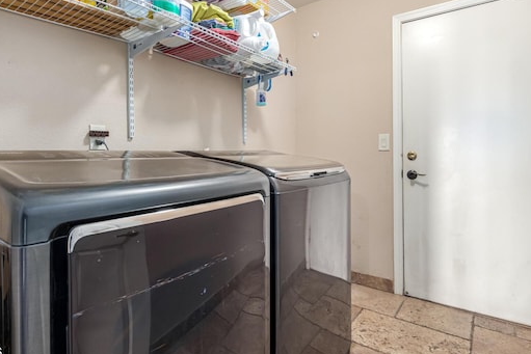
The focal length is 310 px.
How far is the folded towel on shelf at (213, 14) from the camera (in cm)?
146.5
